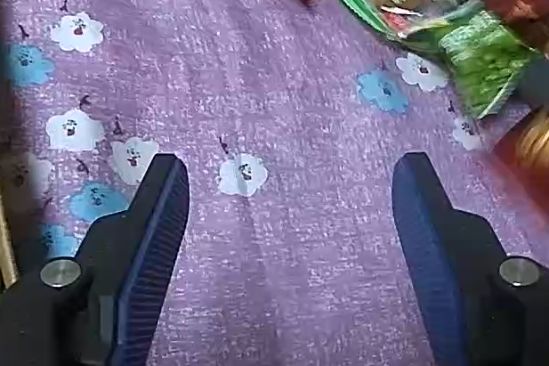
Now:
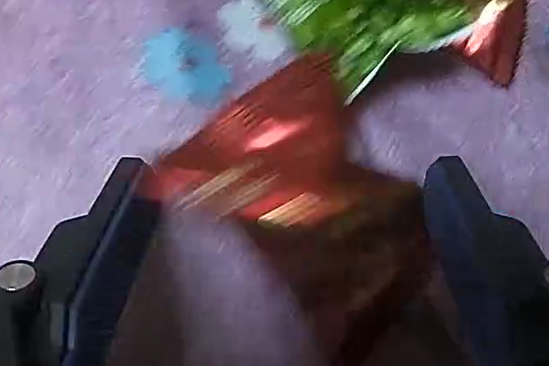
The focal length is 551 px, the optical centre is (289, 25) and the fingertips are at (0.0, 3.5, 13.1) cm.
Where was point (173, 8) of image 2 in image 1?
[370, 58]
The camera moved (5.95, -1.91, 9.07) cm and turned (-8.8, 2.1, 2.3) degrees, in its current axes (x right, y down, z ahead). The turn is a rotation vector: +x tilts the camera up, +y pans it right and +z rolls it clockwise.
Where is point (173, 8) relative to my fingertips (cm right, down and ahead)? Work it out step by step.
In image 1: (370, 58)
Lens distortion: small
With the camera's turn undone = (370, 58) rotated by (8.8, -2.1, -2.3) degrees = (349, -30)
Disparity in x = 349 - 173 = 176 px
Pixels from centre = 349 - 289 = 60 px
Depth = (focal length · move right - pixels from centre · move ahead) / disparity = (551 · 5.95 - 60 · 9.07) / 176 = (3278.45 - 544.2) / 176 = 2734.25 / 176 = 15.5 cm
Right of the camera = (x - centre x) · depth / focal length = (173 - 289) · 15.5 / 551 = -3.3 cm
Down from the camera = (y - centre y) · depth / focal length = (8 - 25) · 15.5 / 551 = -0.5 cm
Offset = (right, down, depth) - fingertips = (-3.3, -0.5, 15.5) - (0.0, 3.5, 13.1) = (-3.3, -4.0, 2.4) cm
If I closed now, would that point be between the fingertips? no
